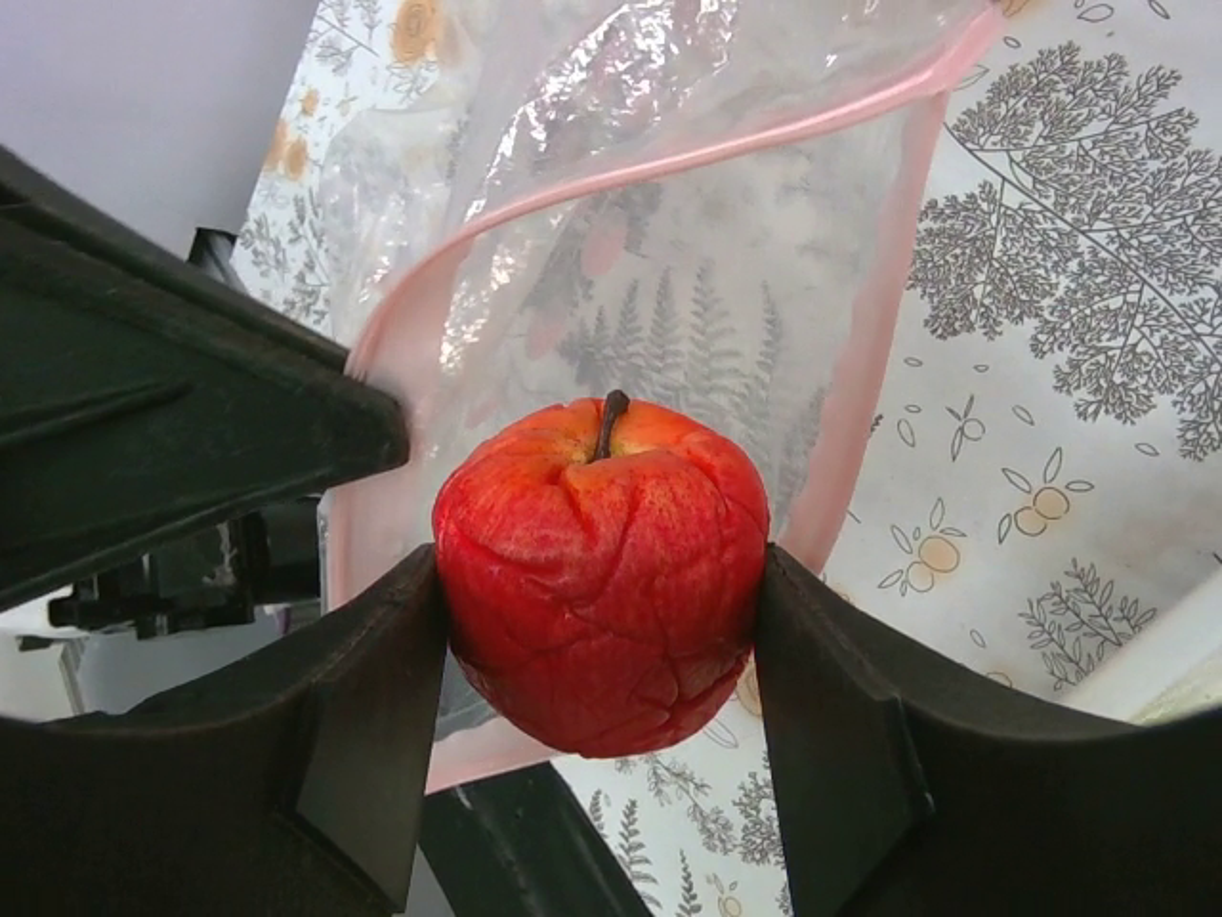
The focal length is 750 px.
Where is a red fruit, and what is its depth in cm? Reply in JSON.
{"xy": [600, 533], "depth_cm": 11.8}
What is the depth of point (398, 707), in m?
0.108
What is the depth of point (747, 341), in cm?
28.8
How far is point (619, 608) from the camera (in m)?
0.119
